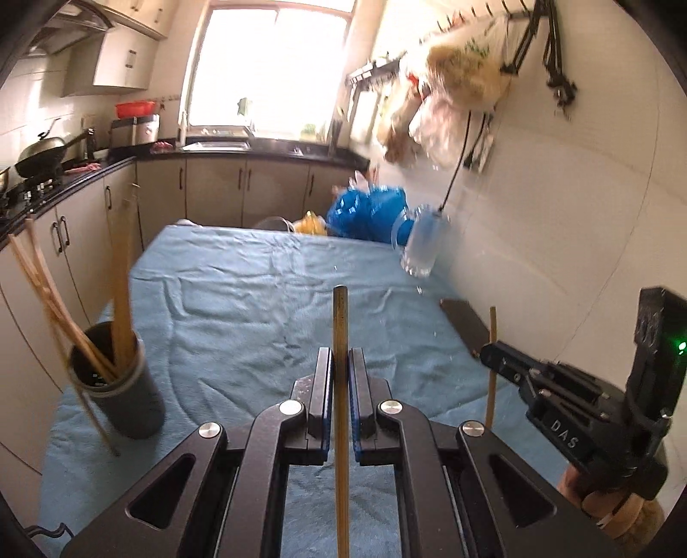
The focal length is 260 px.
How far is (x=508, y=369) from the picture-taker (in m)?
0.152

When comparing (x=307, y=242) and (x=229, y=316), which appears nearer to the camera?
(x=229, y=316)

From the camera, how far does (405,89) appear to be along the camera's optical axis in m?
0.820

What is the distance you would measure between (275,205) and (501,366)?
1.522 metres

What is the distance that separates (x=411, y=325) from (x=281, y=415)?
0.408 metres

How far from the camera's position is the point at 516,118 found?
18.32 inches

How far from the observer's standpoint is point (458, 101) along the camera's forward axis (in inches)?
21.04

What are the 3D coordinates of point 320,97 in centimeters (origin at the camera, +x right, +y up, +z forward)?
(-16.3, 146.2, 164.6)

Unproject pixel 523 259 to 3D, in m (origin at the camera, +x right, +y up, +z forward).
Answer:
(0.428, 0.066, 0.512)

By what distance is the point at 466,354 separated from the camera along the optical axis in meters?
0.418

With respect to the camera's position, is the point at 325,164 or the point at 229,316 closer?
the point at 229,316

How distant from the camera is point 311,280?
0.500 m

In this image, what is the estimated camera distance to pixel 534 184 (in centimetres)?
46.1

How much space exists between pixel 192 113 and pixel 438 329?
7.278 feet

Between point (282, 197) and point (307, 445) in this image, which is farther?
point (282, 197)

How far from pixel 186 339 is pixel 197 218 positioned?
137.8 cm

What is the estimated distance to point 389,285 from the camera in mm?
548

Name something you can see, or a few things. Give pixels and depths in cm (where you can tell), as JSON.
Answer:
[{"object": "dark cylindrical holder", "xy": [125, 407]}, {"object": "wooden chopstick", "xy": [339, 317], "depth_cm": 12.9}]
